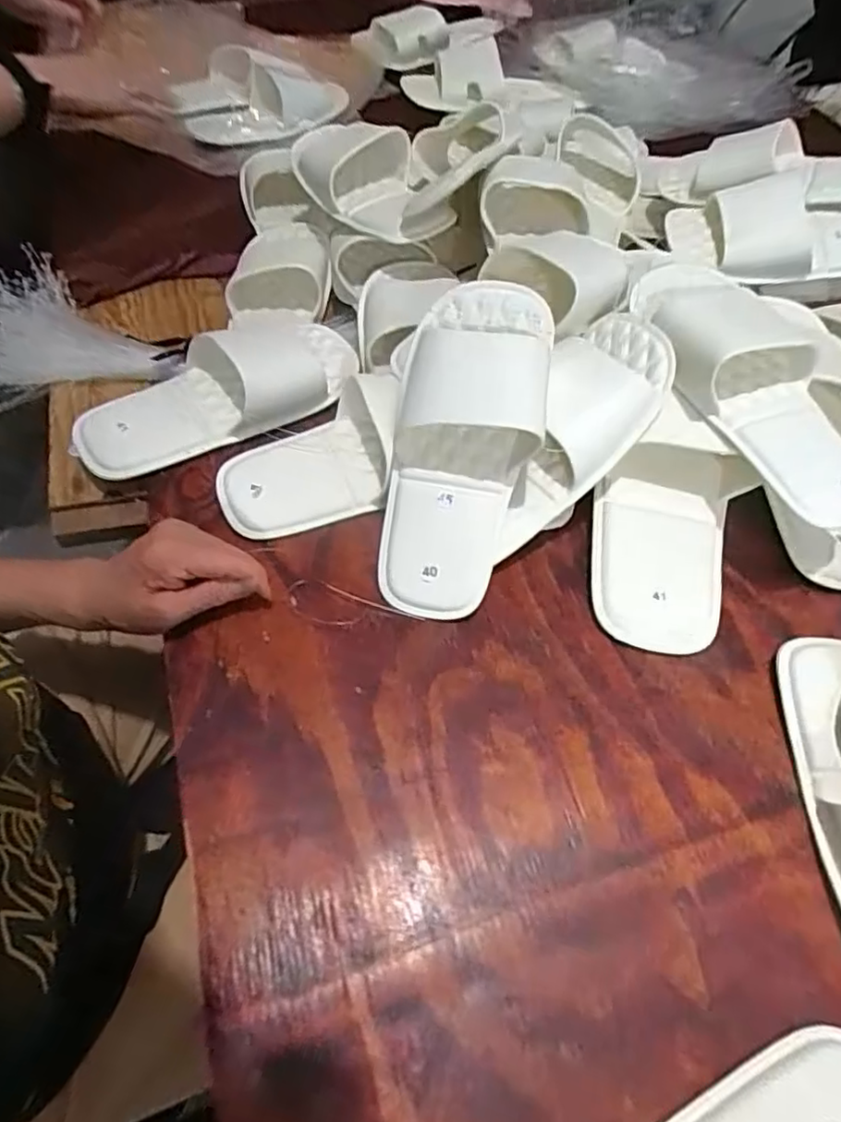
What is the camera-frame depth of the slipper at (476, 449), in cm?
43.5
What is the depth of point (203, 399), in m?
0.485
